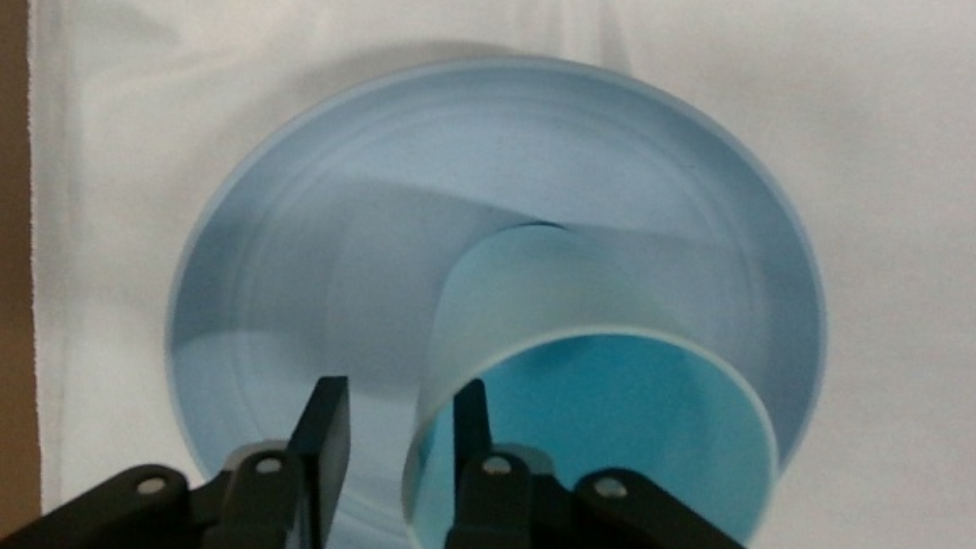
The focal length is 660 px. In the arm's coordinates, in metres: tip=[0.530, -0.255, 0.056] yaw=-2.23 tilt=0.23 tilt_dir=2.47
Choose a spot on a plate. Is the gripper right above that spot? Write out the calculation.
Plate: at (316, 255)
Where the gripper would land: (407, 335)
Offset right in the image ≈ -0.028 m
Offset up in the image ≈ 0.029 m
Image right, in the arm's axes = (cos(yaw), sin(yaw)) = (cos(-2.23), sin(-2.23)) = (-0.612, -0.790)
Image up, in the arm's axes = (-sin(yaw), cos(yaw)) = (0.790, -0.612)
Move = offset right × image right + offset up × image up = -0.028 × (-0.612, -0.790) + 0.029 × (0.790, -0.612) = (0.040, 0.004) m
Target = tip + move = (0.530, -0.255) + (0.040, 0.004) = (0.570, -0.251) m
Distance to move = √(0.040² + 0.004²) = 0.040 m
Lined up (within 0.02 m)? 0.040 ≥ 0.02, so no
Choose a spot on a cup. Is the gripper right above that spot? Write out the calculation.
Cup: at (605, 407)
Where the gripper would land: (407, 335)
Offset right in the image ≈ 0.059 m
Offset up in the image ≈ -0.009 m
Image right, in the arm's axes = (cos(yaw), sin(yaw)) = (cos(-2.23), sin(-2.23)) = (-0.612, -0.790)
Image up, in the arm's axes = (-sin(yaw), cos(yaw)) = (0.790, -0.612)
Move = offset right × image right + offset up × image up = 0.059 × (-0.612, -0.790) + (-0.009) × (0.790, -0.612) = (-0.043, -0.041) m
Target = tip + move = (0.530, -0.255) + (-0.043, -0.041) = (0.487, -0.296) m
Distance to move = √((-0.043)² + (-0.041)²) = 0.059 m
Lined up (within 0.02 m)? 0.059 ≥ 0.02, so no
